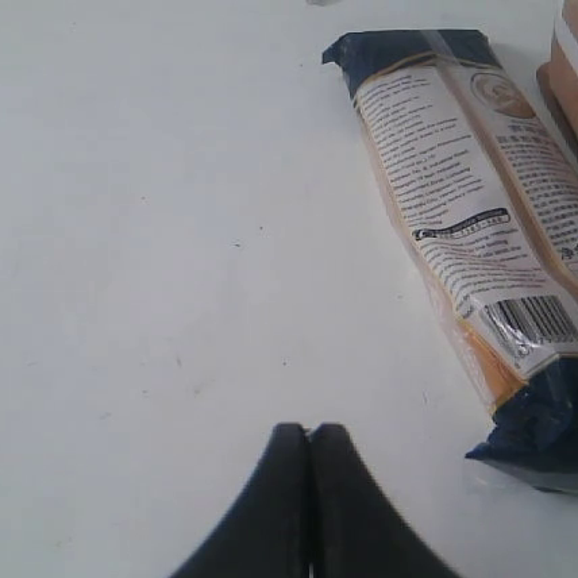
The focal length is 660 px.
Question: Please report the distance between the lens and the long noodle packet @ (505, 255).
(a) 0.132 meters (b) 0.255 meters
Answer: b

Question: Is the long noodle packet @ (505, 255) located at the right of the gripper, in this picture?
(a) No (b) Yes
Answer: b

